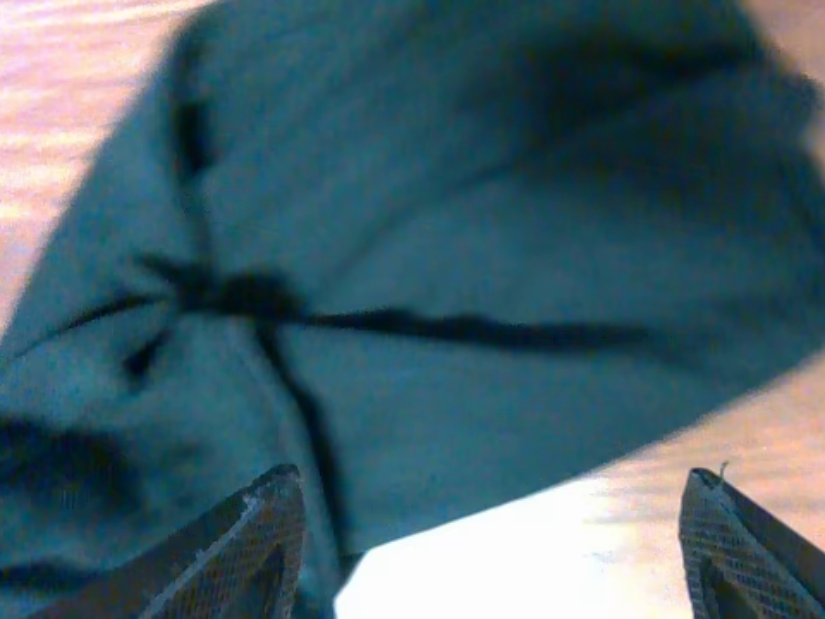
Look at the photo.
Is the garment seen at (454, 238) less than 390 millimeters away from the gripper tips or not? Answer in JSON. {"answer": true}
